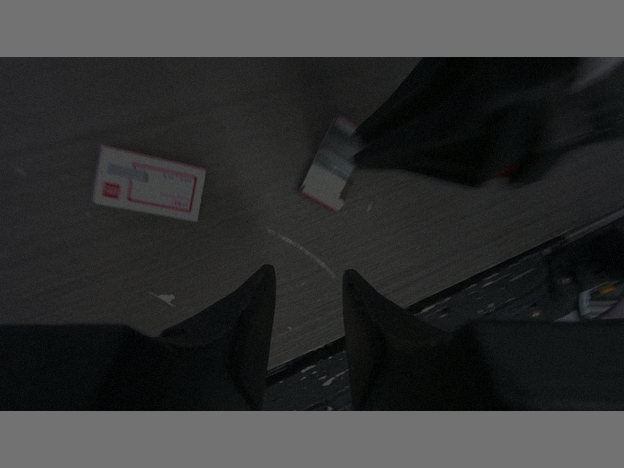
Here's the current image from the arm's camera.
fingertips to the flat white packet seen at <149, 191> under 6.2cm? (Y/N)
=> N
